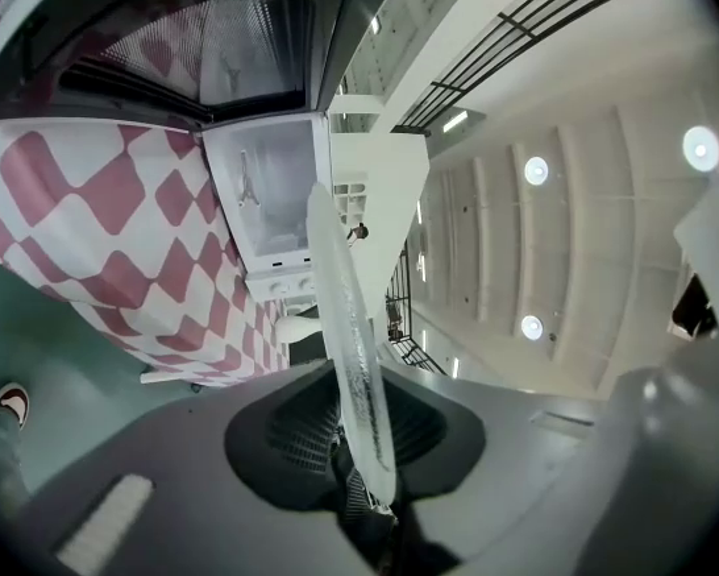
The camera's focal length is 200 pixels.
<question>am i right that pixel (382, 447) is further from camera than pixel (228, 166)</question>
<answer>no</answer>
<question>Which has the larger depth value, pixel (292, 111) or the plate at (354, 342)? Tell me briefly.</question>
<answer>It would be pixel (292, 111).</answer>
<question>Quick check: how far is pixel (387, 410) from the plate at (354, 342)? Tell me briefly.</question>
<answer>3.7 cm</answer>
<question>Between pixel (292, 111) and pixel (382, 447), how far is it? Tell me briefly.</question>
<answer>I'd say 43.3 cm.</answer>
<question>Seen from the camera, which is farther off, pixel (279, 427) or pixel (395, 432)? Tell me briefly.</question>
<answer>Pixel (395, 432) is farther.</answer>
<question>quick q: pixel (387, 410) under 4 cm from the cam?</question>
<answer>no</answer>
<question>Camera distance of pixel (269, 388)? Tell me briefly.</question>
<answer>It's 7.4 cm away.</answer>
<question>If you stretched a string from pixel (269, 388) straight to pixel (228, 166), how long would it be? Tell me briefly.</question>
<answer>Close to 44.0 cm.</answer>
